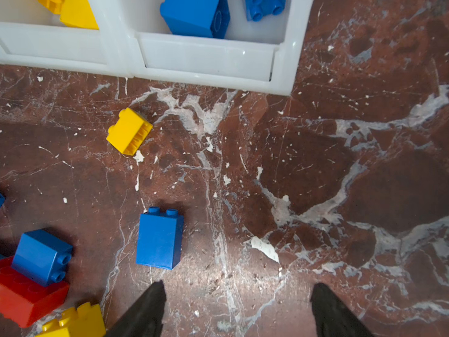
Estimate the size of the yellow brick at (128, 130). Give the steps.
Physical size ≈ 3.2 cm
Edge pixels: (116, 148), (139, 115)
Apparent size = √((139 - 116)² + (148 - 115)²) = 40 px
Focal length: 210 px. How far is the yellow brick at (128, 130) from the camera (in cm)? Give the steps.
Distance from the camera = focal length · physical size / apparent size = 210 · 3.2 / 40 = 16.8 cm
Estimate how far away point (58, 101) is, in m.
0.20
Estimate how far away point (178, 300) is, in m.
0.18
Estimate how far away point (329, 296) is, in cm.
8.0
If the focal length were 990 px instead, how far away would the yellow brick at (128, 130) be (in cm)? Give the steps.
Distance from the camera = focal length · physical size / apparent size = 990 · 3.2 / 40 = 79.2 cm
